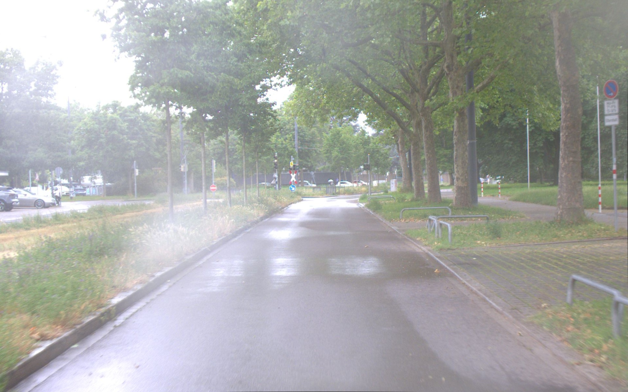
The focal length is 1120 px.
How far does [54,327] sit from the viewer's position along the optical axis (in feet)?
33.1

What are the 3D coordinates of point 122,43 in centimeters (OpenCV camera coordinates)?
(-426, -331, 2517)

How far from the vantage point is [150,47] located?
948 inches

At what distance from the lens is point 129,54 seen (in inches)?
956

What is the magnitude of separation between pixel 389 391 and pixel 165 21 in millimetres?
16623

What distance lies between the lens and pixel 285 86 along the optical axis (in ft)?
152

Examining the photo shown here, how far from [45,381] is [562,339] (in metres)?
4.77

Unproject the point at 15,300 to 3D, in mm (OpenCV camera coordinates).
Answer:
(-2977, 1084, 11252)

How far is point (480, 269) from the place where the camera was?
56.5ft

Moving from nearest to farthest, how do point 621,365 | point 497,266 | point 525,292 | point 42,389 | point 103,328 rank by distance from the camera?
point 42,389 → point 621,365 → point 103,328 → point 525,292 → point 497,266

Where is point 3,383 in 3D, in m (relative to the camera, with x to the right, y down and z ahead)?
(-1.99, 1.23, 7.24)

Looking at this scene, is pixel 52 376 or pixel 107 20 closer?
pixel 52 376

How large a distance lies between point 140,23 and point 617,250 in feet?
35.3

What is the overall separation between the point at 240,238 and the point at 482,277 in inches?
426

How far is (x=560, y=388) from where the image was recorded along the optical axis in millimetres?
8247

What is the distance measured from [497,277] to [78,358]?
7.97 meters

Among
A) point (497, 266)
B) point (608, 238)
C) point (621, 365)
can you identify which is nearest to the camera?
point (621, 365)

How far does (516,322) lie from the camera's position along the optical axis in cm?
1185

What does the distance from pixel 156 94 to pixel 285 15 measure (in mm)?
11219

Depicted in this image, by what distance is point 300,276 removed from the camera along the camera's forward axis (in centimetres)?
1716

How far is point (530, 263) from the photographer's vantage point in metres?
18.2

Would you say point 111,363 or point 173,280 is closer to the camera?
point 111,363
